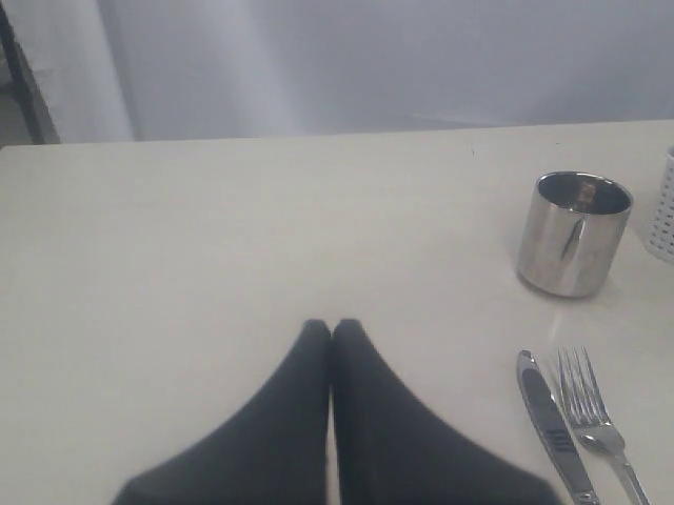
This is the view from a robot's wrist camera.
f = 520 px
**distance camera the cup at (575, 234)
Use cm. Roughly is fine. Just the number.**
37

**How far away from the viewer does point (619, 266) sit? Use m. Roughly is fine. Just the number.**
0.44

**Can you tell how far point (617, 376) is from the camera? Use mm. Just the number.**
343

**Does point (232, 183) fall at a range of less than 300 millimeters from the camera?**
No.

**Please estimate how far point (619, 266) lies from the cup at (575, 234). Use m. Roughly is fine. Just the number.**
0.10

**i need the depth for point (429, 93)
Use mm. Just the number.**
797

